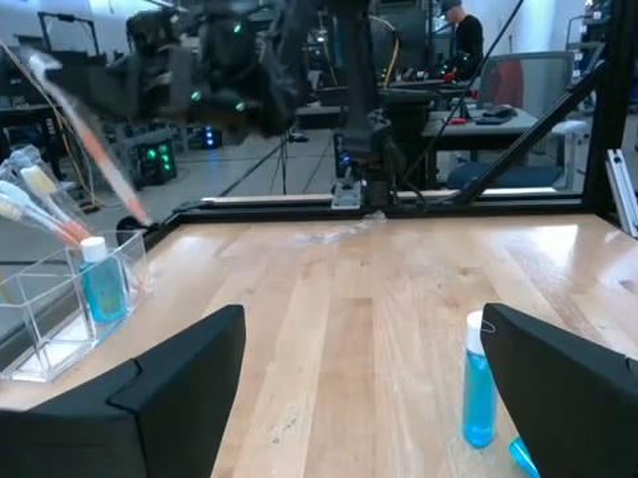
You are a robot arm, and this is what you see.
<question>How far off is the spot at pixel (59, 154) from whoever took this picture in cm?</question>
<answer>408.9 cm</answer>
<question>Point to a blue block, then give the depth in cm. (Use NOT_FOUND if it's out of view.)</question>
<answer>NOT_FOUND</answer>
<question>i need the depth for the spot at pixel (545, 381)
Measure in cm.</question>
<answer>7.9 cm</answer>
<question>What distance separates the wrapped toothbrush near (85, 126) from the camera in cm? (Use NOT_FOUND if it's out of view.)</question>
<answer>40.6 cm</answer>
